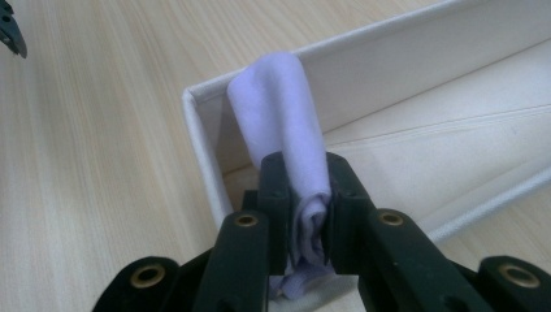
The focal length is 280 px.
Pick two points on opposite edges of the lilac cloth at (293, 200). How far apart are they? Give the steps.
True span ≈ 7.6 cm
Edge pixels: (262, 57), (311, 279)
Apparent span = √((311 − 262)² + (279 − 57)²) = 227 px
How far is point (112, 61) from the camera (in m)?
0.262
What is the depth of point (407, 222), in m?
0.067
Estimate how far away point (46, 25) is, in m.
0.282
